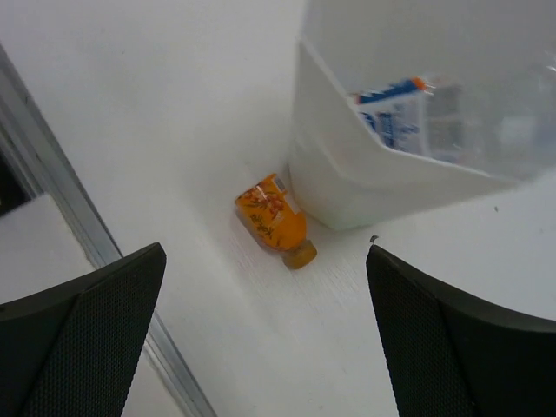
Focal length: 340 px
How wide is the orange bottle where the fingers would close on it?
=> About 5.8 centimeters across.
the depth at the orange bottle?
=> Close to 39.7 centimeters.
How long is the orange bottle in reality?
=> around 11.6 centimeters
